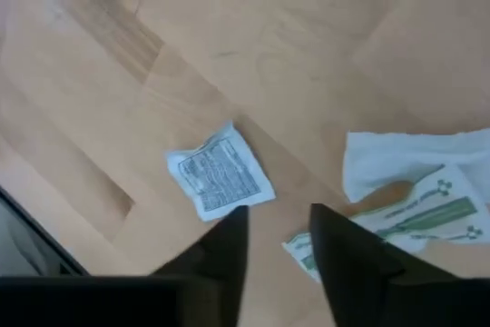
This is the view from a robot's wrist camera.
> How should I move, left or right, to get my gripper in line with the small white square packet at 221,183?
Easy: left.
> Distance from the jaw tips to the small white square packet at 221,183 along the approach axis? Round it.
I'd say 5 cm.
